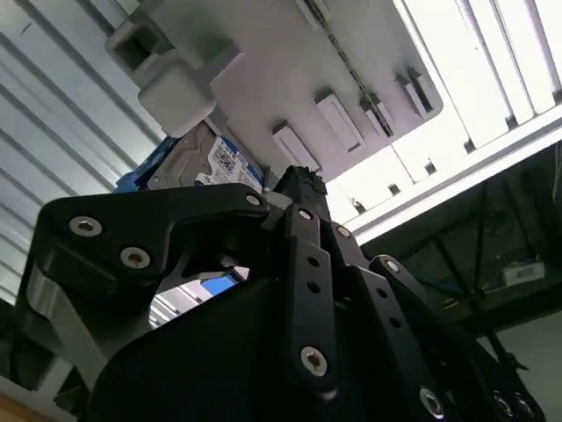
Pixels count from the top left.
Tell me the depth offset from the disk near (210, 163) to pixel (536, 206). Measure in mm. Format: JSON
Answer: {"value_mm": 1029}
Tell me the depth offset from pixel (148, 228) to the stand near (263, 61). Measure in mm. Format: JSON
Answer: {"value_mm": 207}
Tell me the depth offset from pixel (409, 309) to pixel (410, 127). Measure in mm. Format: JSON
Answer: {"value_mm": 208}
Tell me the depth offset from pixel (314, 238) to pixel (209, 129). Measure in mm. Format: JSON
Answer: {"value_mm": 171}
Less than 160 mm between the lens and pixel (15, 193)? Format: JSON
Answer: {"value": false}
